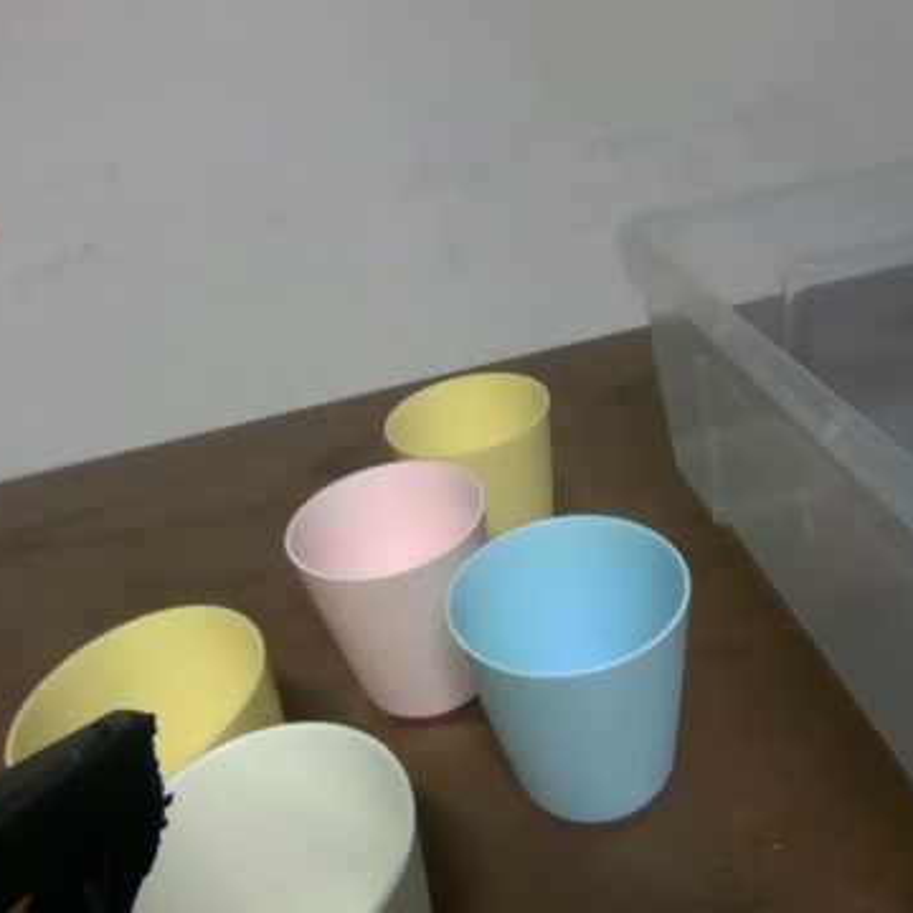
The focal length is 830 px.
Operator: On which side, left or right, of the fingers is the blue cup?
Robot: Right
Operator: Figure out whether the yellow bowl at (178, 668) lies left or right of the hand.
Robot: Left
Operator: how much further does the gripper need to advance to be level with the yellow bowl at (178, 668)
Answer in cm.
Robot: Around 15 cm
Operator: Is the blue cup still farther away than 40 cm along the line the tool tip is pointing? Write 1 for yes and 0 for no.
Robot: 0
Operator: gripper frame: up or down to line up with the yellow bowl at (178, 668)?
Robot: Down
